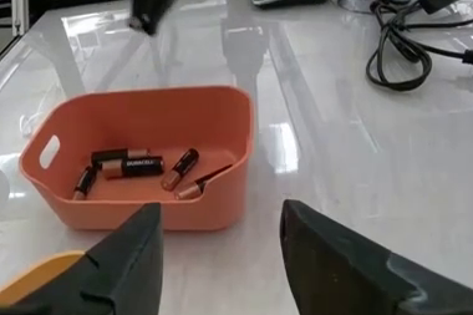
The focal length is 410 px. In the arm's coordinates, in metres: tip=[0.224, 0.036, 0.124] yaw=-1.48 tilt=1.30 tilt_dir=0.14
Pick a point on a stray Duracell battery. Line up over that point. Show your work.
Stray Duracell battery: pixel (91, 172)
Spot straight below the gripper: below the image
Gap right in the image ≈ -0.104 m
Gap up in the image ≈ 0.176 m
Image right, in the arm's axes = (cos(yaw), sin(yaw)) = (cos(-1.48), sin(-1.48)) = (0.091, -0.996)
Image up, in the arm's axes = (-sin(yaw), cos(yaw)) = (0.996, 0.091)
Move = gap right · image right + gap up · image up = -0.104 · (0.091, -0.996) + 0.176 · (0.996, 0.091) = (0.166, 0.120) m
Target = tip + move = (0.224, 0.036) + (0.166, 0.120) = (0.390, 0.156) m
Distance to move = √(0.166² + 0.120²) = 0.205 m
Lined up to begin with (within 0.02 m)? 0.205 ≥ 0.02, so no
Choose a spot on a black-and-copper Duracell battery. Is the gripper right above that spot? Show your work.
Black-and-copper Duracell battery: pixel (191, 157)
Spot straight below the gripper: below the image
Gap right in the image ≈ -0.024 m
Gap up in the image ≈ 0.176 m
Image right, in the arm's axes = (cos(yaw), sin(yaw)) = (cos(-1.48), sin(-1.48)) = (0.091, -0.996)
Image up, in the arm's axes = (-sin(yaw), cos(yaw)) = (0.996, 0.091)
Move = gap right · image right + gap up · image up = -0.024 · (0.091, -0.996) + 0.176 · (0.996, 0.091) = (0.173, 0.040) m
Target = tip + move = (0.224, 0.036) + (0.173, 0.040) = (0.397, 0.076) m
Distance to move = √(0.173² + 0.040²) = 0.178 m
Lined up (within 0.02 m)? 0.178 ≥ 0.02, so no
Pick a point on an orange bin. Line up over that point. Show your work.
Orange bin: pixel (171, 120)
Spot straight below the gripper: below the image
Gap right in the image ≈ -0.037 m
Gap up in the image ≈ 0.200 m
Image right, in the arm's axes = (cos(yaw), sin(yaw)) = (cos(-1.48), sin(-1.48)) = (0.091, -0.996)
Image up, in the arm's axes = (-sin(yaw), cos(yaw)) = (0.996, 0.091)
Move = gap right · image right + gap up · image up = -0.037 · (0.091, -0.996) + 0.200 · (0.996, 0.091) = (0.196, 0.055) m
Target = tip + move = (0.224, 0.036) + (0.196, 0.055) = (0.420, 0.091) m
Distance to move = √(0.196² + 0.055²) = 0.204 m
Lined up to begin with (within 0.02 m)? 0.204 ≥ 0.02, so no
